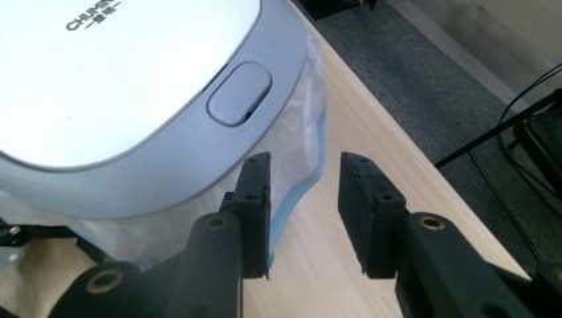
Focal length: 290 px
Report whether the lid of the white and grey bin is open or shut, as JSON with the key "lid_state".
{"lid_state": "shut"}
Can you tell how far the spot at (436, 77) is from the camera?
53.1 inches
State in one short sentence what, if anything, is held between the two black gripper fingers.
Nothing is held between the gripper fingers.
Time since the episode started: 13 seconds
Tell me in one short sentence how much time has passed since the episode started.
13 seconds have passed since the episode started.
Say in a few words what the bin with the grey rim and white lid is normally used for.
Holding trash
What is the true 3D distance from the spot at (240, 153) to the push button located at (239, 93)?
1.3 inches
